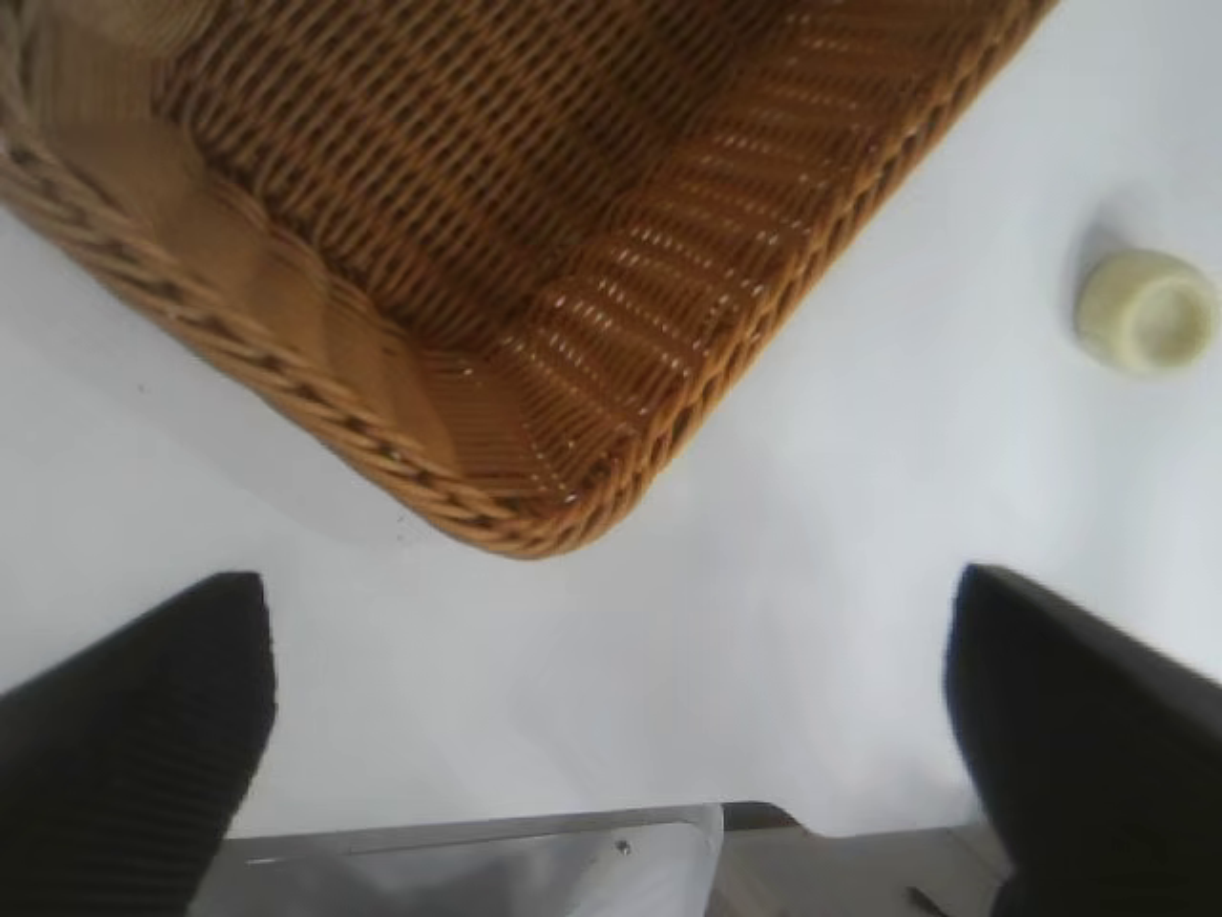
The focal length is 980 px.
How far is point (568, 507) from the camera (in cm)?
26.2
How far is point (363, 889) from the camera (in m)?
0.39
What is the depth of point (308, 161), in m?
0.29
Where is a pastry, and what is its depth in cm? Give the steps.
Location: (1146, 312)
Endpoints: (1147, 251), (1147, 373)
Span in pixels = 373 - 251 = 122 px
Real span ~ 5.7 cm
Depth = focal length * real span / span in pixels = 980 * 5.7 / 122 = 45.8 cm
